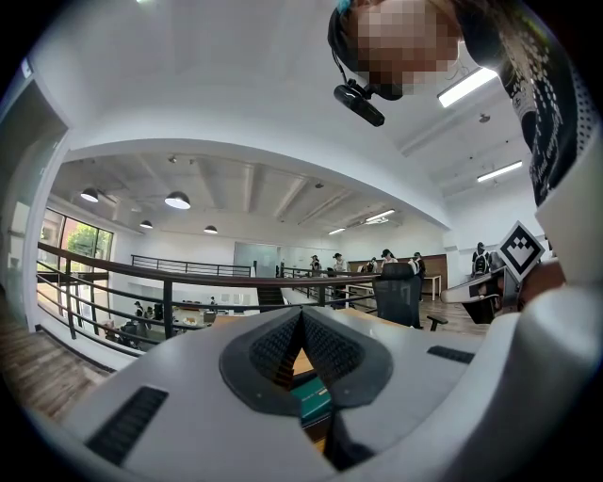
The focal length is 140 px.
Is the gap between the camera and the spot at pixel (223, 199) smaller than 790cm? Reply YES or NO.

YES

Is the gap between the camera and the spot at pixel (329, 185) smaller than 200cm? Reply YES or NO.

NO

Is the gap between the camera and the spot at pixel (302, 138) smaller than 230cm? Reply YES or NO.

YES

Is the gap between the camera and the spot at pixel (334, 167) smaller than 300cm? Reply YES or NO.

YES

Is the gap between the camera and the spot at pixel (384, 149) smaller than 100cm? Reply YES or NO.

NO

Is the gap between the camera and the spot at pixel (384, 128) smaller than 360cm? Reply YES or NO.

YES

